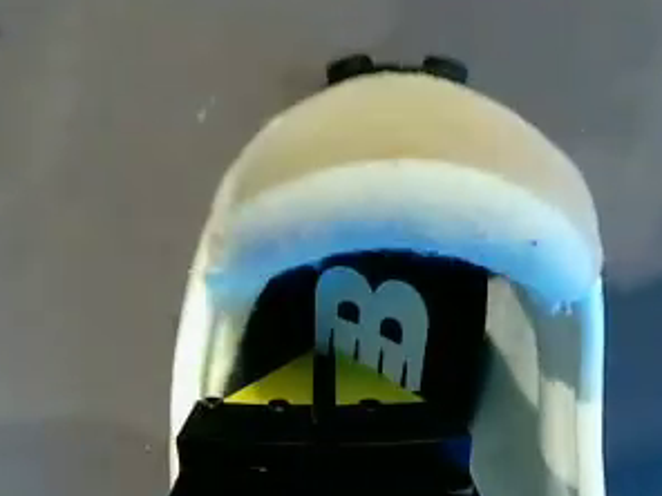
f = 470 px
i need the depth for pixel column 546, row 94
In cm, please. Number only.
15.2
i need the depth for pixel column 50, row 264
In cm, please. Number only.
17.2
i need the depth for pixel column 587, row 1
In cm, please. Number only.
14.6
i need the depth for pixel column 5, row 447
In cm, please. Number only.
18.6
i need the depth for pixel column 660, row 213
In cm, please. Number only.
15.3
